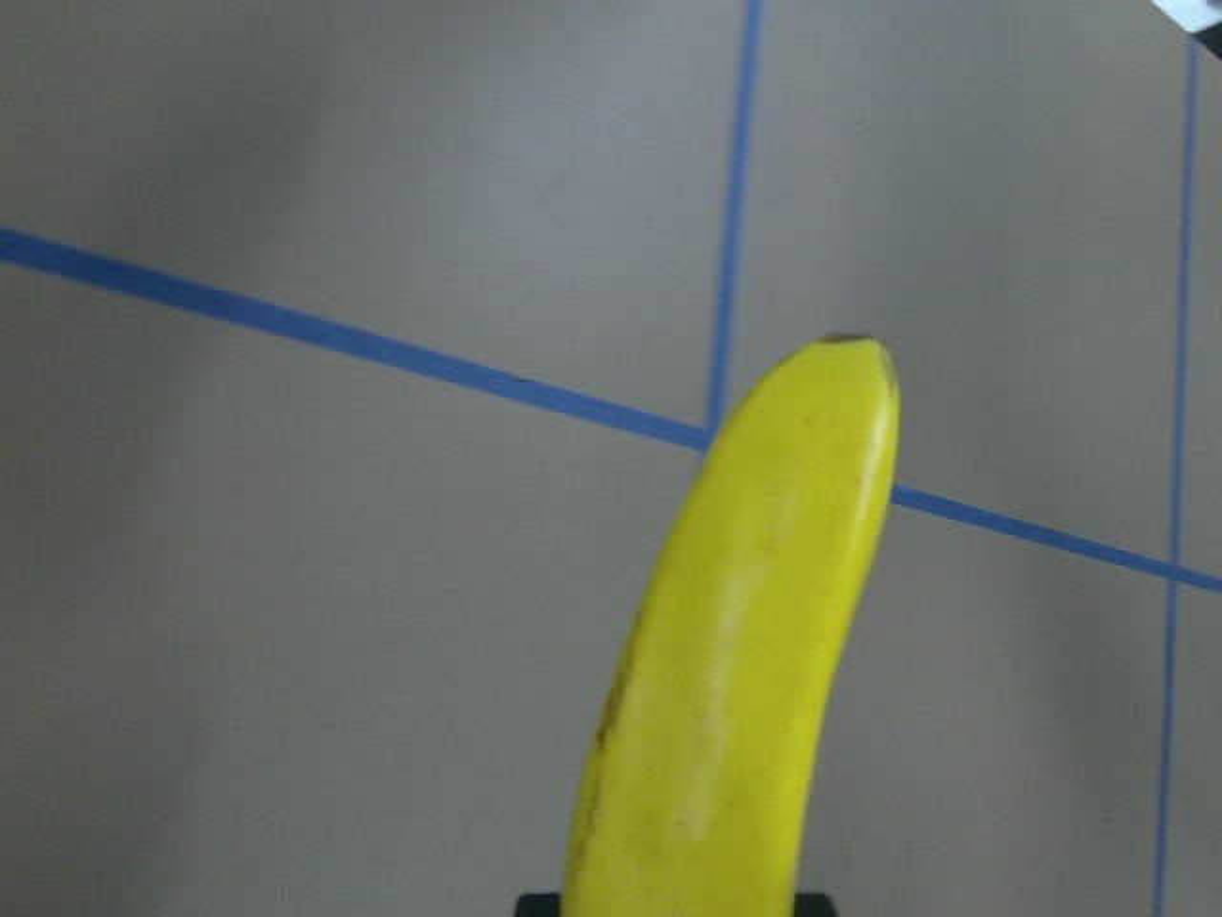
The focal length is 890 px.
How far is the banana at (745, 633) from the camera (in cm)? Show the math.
Real size ≈ 3.3 cm
Edges: (641, 609), (839, 656)
Size in pixels = √((839 − 641)² + (656 − 609)²) = 204 px
Depth = focal length × real size / size in pixels = 890 × 3.3 / 204 = 14.4 cm
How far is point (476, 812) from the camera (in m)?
0.330
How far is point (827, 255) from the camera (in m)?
0.441
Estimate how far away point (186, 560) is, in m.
0.284
